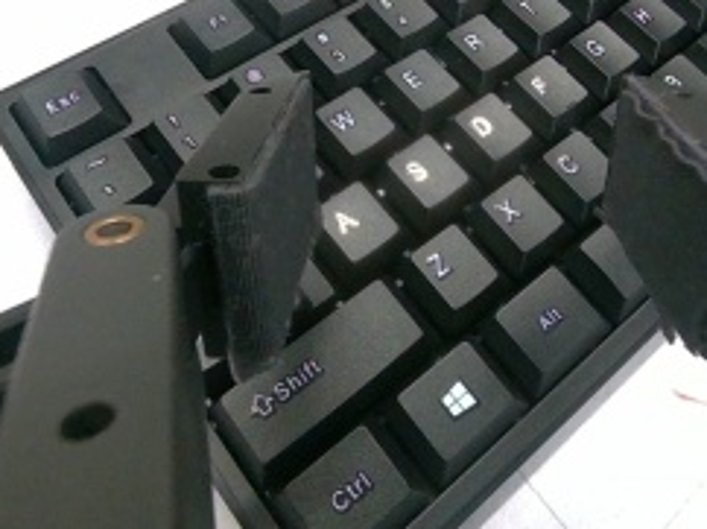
How much does the Shift key at column 281, row 413 measure along its longest side? Estimated 1.5 inches.
Hey, how wide's the Shift key at column 281, row 413? 0.7 inches, roughly.
Camera-to-Shift key at column 281, row 413 range? That's 4.3 inches.
